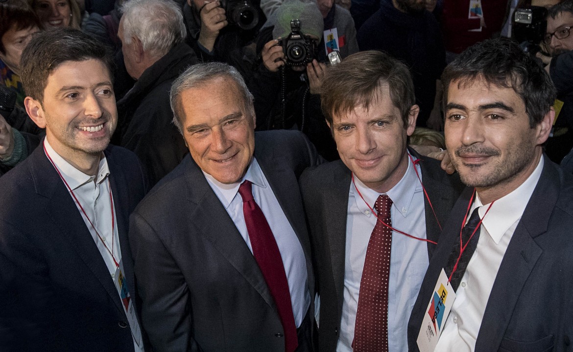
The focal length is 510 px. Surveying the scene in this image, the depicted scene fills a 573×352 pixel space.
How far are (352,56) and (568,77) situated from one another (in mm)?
1453

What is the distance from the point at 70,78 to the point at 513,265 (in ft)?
5.99

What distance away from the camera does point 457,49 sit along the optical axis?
4820 millimetres

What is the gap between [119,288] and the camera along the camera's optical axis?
2.19 meters

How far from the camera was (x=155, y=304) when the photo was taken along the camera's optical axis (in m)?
2.12

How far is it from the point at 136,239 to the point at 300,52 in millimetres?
1641

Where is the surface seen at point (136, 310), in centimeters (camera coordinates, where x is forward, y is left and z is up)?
(229, 67, -60)

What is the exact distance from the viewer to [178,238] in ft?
6.91

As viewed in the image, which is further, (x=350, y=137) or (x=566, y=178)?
(x=350, y=137)

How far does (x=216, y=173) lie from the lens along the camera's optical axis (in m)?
2.20

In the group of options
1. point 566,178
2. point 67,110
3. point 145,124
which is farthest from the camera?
point 145,124

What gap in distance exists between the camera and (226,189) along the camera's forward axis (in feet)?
7.51

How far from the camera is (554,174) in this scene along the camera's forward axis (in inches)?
67.9

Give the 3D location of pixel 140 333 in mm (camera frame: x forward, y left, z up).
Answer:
(2305, 657, -707)

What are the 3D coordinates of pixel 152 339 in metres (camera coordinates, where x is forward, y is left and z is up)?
(2.21, 0.58, -0.70)

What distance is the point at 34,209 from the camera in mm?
2002

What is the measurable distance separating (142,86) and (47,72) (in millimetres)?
958

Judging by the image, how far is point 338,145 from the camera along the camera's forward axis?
2.26 meters

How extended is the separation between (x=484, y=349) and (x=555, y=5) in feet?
8.24

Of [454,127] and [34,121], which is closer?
[454,127]

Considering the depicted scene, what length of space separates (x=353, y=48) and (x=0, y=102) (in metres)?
2.72

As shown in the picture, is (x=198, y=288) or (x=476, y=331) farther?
(x=198, y=288)

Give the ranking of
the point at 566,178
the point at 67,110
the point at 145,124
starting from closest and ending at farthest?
the point at 566,178 → the point at 67,110 → the point at 145,124
